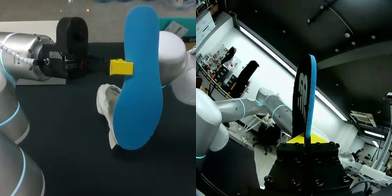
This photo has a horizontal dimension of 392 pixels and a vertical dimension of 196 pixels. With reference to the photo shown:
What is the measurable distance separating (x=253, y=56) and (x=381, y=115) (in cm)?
530.5

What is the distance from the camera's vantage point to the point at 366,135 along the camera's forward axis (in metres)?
3.977

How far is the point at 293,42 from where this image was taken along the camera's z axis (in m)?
2.888

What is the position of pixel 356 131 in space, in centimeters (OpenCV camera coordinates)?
(340.7, 190.9, 422.6)

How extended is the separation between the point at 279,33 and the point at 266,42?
568 millimetres

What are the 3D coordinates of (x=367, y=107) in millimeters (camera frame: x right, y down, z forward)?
(2944, 422, 2978)

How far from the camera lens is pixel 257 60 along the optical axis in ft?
9.506

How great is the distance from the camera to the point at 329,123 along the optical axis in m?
3.995

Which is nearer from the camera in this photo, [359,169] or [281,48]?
[359,169]

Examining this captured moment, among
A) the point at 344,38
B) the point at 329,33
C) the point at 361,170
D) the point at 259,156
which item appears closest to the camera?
the point at 361,170

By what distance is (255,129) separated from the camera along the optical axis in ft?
9.502

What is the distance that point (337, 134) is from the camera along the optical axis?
423.3 centimetres

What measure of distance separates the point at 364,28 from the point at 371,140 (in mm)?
5700

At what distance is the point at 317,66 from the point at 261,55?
6.439 ft

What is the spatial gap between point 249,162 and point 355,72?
302.8 cm

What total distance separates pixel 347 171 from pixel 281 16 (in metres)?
3.413

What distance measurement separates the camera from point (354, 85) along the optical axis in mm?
2759

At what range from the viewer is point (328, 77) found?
3424 mm

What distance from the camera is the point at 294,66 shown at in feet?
9.888

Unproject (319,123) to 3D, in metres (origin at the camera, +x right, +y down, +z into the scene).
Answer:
(1.086, 1.119, 3.830)

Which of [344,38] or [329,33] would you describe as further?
[329,33]

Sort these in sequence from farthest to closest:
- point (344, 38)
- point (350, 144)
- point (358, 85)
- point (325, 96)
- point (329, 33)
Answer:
point (350, 144) > point (325, 96) > point (358, 85) > point (329, 33) > point (344, 38)

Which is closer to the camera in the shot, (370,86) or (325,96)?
(370,86)
